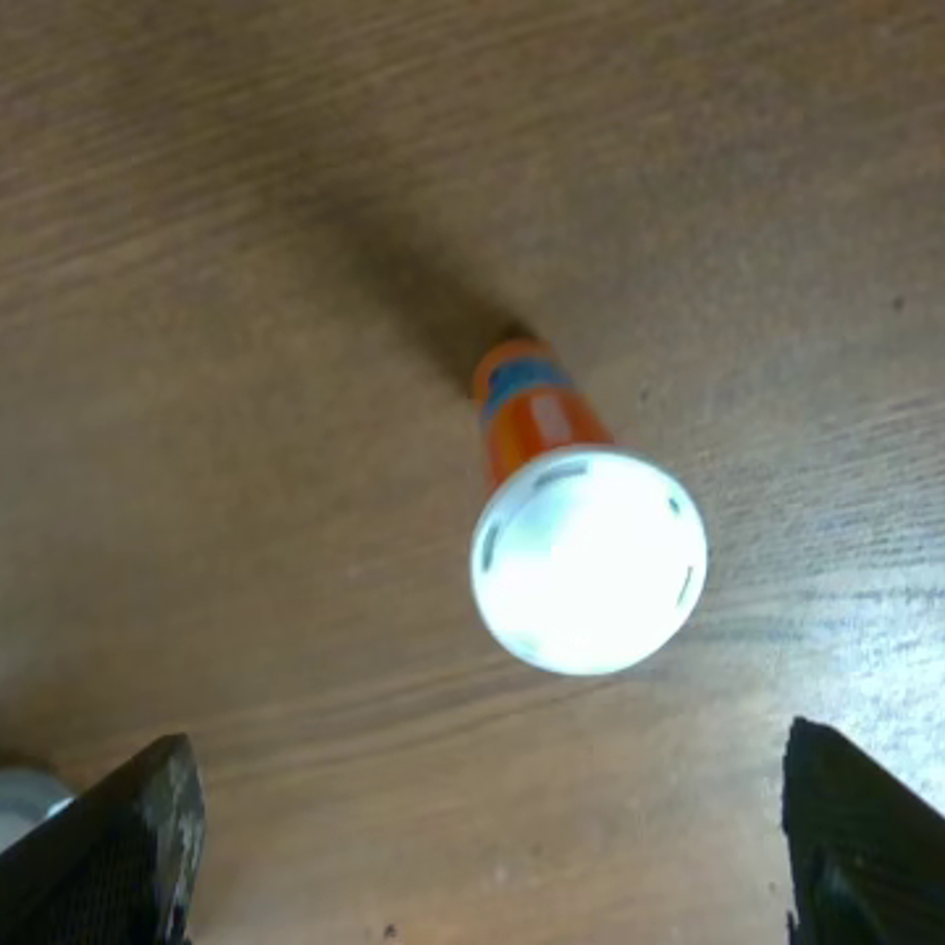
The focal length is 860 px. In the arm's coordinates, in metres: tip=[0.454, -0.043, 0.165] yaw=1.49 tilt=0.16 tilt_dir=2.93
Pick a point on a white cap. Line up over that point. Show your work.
White cap: at (586, 536)
Going straight down, the gripper lands at: (451, 433)
Gap right in the image: about 0.019 m
Gap up in the image: about 0.018 m, after correcting for the viewing angle (in raw pixels, the point is below the landing spot)
Image right, in the arm's axes = (cos(yaw), sin(yaw)) = (cos(1.49), sin(1.49)) = (0.081, 0.997)
Image up, in the arm's axes = (-sin(yaw), cos(yaw)) = (-0.997, 0.081)
Move = gap right * image right + gap up * image up = 0.019 * (0.081, 0.997) + 0.018 * (-0.997, 0.081) = (-0.016, 0.020) m
Target = tip + move = (0.454, -0.043) + (-0.016, 0.020) = (0.438, -0.023) m
Distance to move = sqrt((-0.016)^2 + 0.020^2) = 0.026 m
Lined up before the move (within 0.02 m)? 0.026 >= 0.02, so no
